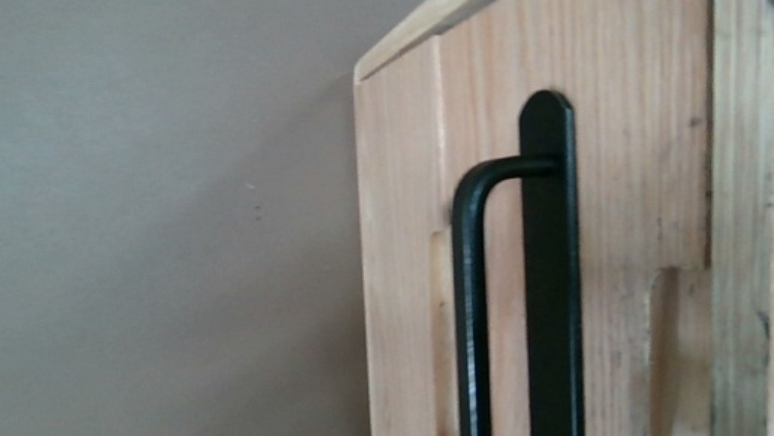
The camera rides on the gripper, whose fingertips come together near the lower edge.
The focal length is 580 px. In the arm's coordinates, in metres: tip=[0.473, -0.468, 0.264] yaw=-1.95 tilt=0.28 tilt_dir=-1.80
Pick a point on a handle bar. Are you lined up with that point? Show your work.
Handle bar: at (470, 325)
Spot straight below the gripper: (252, 273)
Error right in the picture ≈ 0.041 m
Error up in the picture ≈ 0.026 m (as if seen from straight overhead; perspective puts the point's pixel below the landing spot)
Picture right, in the arm's axes = (cos(yaw), sin(yaw)) = (cos(-1.95), sin(-1.95)) = (-0.370, -0.929)
Picture up, in the arm's axes = (-sin(yaw), cos(yaw)) = (0.929, -0.370)
Move = error right * picture right + error up * picture up = 0.041 * (-0.370, -0.929) + 0.026 * (0.929, -0.370) = (0.009, -0.048) m
Target = tip + move = (0.473, -0.468) + (0.009, -0.048) = (0.482, -0.516) m
Distance to move = sqrt(0.009^2 + (-0.048)^2) = 0.049 m
Lined up (within 0.02 m)? 0.049 >= 0.02, so no
